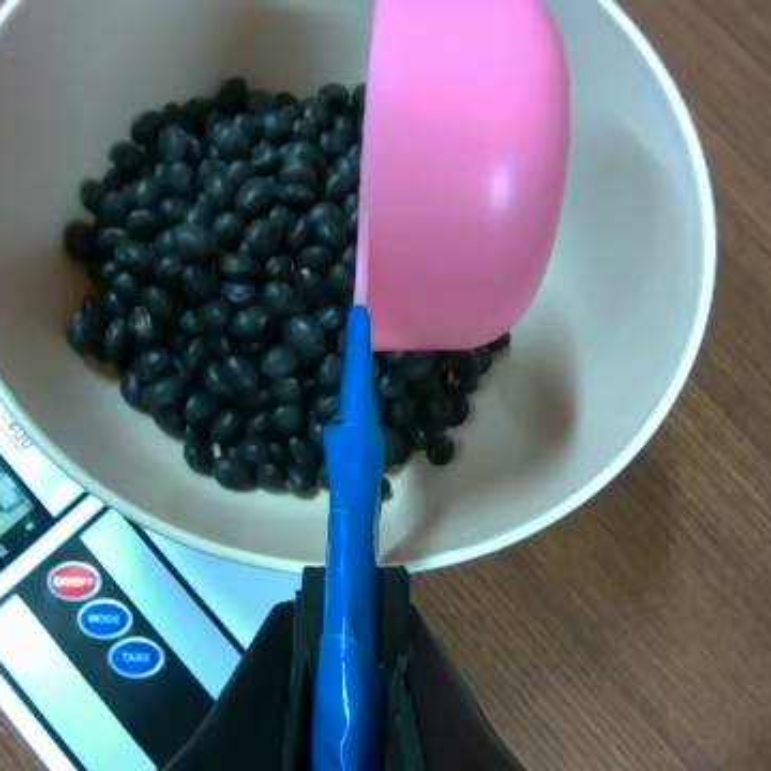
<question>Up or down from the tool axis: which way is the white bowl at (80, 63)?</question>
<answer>In gripper coordinates, the vertical direction toward the white bowl at (80, 63) is up.</answer>
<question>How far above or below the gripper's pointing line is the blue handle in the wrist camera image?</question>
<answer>In the wrist view, the vertical jog that puts the tool tip in line with the blue handle is 0.8 inches up.</answer>
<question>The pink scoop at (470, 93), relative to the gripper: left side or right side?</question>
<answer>Compared with the jaws, the pink scoop is off to the right.</answer>
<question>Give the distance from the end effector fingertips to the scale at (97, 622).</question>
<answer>The Euclidean distance from the gripper fingertips to the scale is 5.2 inches.</answer>
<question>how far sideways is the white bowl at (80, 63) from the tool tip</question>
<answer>Measured sideways from the fingers, the position of the white bowl is 2.6 inches to the left.</answer>
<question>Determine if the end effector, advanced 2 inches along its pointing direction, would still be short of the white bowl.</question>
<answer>Yes.</answer>
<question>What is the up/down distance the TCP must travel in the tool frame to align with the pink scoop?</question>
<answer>In the gripper frame, the vertical correction needed to align with the pink scoop is 2.7 inches up.</answer>
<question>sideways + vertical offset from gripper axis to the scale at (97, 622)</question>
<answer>Aligning the claw with the scale at (97, 622) in the end effector's frame takes 2.9 inches to the left and 2.9 inches down.</answer>
